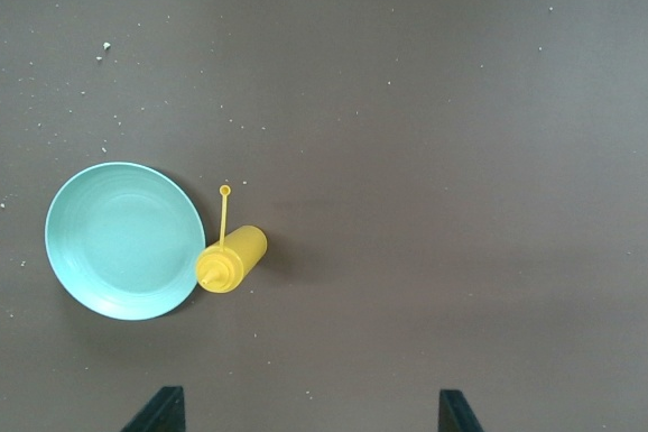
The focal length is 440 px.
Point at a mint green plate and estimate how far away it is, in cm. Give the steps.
Location: (123, 228)
Opposite edges: (105, 314), (141, 166)
Apparent size = √((141 − 105)² + (314 − 166)²) = 152 px
Real size ≈ 19.6 cm
Distance = focal length × real size / apparent size = 440 × 19.6 / 152 = 56.7 cm
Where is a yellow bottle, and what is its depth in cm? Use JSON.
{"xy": [225, 262], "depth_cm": 40.8}
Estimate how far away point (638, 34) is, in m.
0.52
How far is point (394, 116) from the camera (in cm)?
53.2
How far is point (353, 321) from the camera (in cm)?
57.7
